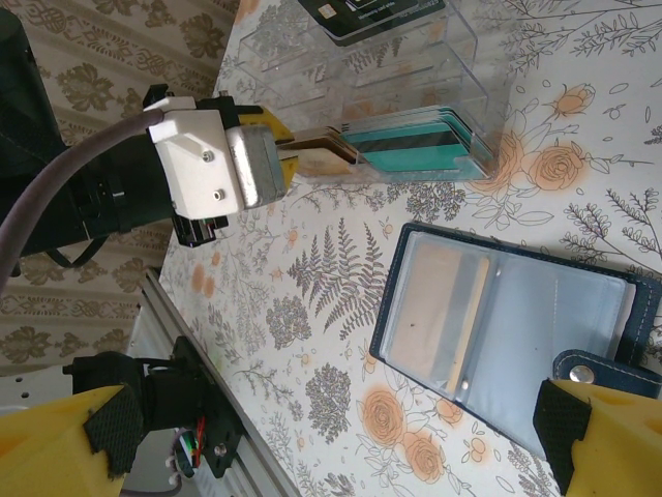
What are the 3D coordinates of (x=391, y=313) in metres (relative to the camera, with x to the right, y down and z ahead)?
(0.042, 0.047, 0.293)

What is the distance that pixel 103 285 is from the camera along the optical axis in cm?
69.1

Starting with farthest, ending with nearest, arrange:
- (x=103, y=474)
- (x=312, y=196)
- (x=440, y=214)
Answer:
(x=312, y=196) > (x=440, y=214) > (x=103, y=474)

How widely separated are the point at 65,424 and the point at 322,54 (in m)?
0.420

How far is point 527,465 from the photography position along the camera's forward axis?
21.8cm

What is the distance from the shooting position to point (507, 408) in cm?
22.1

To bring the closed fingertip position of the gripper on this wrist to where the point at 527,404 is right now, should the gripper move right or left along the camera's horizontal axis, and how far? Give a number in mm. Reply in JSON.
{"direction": "right", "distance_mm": 102}

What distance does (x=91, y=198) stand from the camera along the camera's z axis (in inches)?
9.00

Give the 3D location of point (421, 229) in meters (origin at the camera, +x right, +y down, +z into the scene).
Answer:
(0.063, -0.013, 0.290)

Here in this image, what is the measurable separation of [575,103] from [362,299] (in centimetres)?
19.6

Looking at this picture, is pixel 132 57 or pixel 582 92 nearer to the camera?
pixel 582 92

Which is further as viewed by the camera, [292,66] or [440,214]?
[292,66]

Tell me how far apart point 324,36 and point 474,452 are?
40.1 centimetres

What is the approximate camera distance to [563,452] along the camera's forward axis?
84 millimetres

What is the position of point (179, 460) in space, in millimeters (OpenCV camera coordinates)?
(-198, 272, 513)

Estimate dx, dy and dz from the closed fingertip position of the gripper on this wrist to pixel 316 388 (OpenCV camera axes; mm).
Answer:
(-17, 87, 259)

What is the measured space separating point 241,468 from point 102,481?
1.271ft

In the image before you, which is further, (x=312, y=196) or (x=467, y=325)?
(x=312, y=196)

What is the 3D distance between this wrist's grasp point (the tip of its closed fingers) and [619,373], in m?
0.150

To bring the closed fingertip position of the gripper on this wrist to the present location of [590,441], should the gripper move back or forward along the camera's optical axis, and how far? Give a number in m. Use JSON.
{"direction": "back", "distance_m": 0.017}

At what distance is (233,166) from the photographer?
202mm

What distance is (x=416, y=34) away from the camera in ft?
1.068

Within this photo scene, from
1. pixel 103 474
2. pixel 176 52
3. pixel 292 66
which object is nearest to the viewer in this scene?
pixel 103 474

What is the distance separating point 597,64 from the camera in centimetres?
22.2

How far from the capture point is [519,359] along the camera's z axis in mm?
220

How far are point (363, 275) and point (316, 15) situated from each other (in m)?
0.191
